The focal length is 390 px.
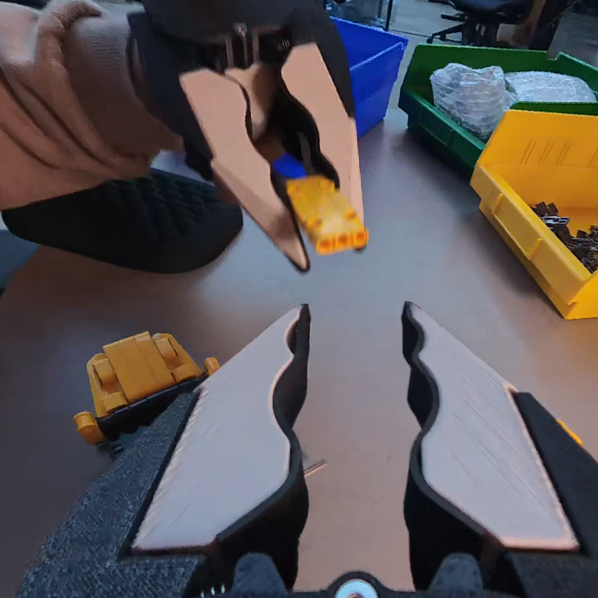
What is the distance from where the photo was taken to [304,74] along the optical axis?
0.21 m

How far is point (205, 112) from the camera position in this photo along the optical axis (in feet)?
0.66

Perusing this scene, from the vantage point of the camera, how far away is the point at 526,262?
365 mm

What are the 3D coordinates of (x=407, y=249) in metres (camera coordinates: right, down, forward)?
(0.111, -0.047, 0.389)

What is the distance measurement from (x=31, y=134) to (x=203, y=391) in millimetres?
281

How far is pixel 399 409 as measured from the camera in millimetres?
250

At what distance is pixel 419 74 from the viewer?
0.58 metres

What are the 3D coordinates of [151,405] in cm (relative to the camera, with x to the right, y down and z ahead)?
(-7.6, 5.9, 21.9)

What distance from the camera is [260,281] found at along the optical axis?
343mm

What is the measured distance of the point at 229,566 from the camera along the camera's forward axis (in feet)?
0.20

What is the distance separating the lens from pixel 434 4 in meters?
5.21

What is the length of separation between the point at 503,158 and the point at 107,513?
0.47 m

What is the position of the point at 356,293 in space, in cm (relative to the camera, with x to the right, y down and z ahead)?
(5.2, -0.2, 33.6)

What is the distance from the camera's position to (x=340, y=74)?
0.697 feet

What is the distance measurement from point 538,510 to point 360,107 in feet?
1.75
